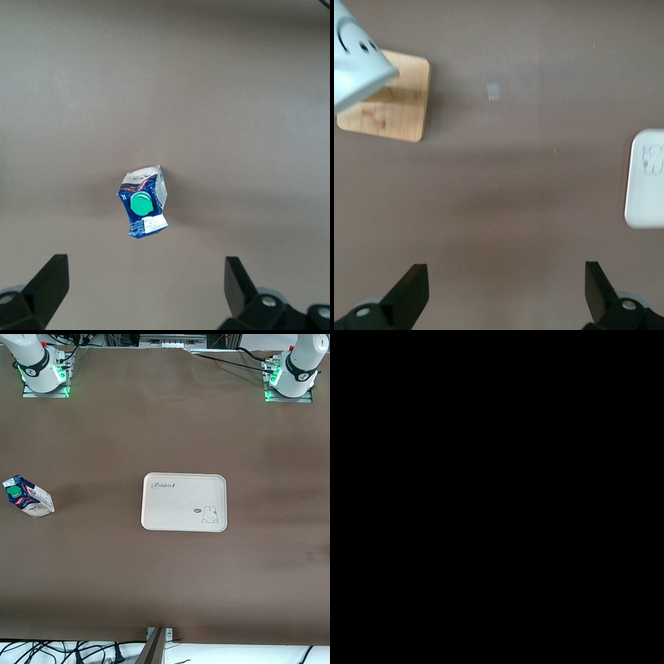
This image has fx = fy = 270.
To get the tool pointing straight at the cup at pixel <340, 52>, which way do I go and by how much?
Answer: Left 6.6 in / up 6.5 in
In the direction the gripper is pointing, how far off is the cup at pixel <340, 52>?
Answer: 4.1 in
